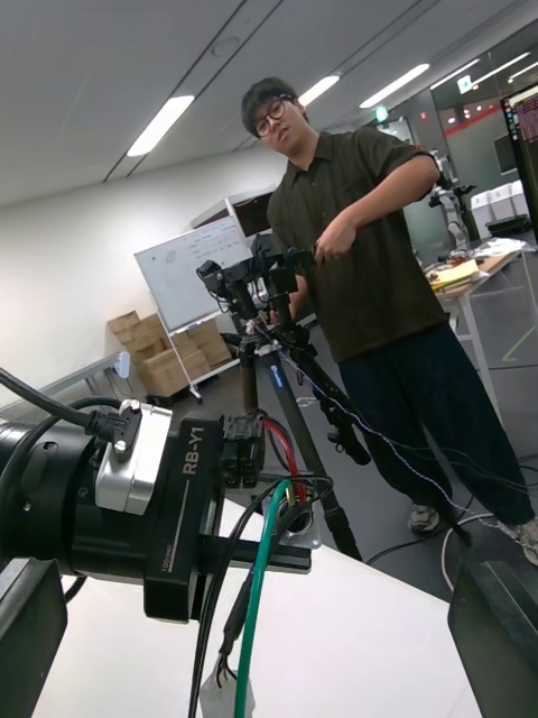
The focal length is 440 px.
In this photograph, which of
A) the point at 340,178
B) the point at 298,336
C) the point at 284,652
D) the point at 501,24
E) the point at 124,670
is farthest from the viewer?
the point at 501,24

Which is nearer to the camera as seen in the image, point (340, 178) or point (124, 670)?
point (124, 670)

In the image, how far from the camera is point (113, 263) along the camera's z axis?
4964 millimetres

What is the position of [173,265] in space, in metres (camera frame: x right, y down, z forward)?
(-0.920, -0.974, 4.525)

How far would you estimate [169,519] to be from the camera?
0.22 meters

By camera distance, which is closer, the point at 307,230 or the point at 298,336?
the point at 298,336

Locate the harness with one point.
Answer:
(251, 605)

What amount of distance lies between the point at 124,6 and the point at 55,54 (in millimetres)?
537

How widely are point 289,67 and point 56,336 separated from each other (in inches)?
137.64

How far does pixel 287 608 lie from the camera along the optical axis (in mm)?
641

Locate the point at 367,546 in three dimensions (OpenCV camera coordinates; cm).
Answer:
(41.5, 74.3, 174.7)

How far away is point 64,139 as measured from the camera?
148.36 inches

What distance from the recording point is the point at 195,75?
3593 millimetres

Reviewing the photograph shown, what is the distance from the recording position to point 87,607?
2.734 ft

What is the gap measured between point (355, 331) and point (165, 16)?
2593mm

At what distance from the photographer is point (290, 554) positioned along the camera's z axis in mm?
236

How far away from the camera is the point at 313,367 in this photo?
40.78 inches

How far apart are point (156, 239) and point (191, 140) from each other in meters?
1.17
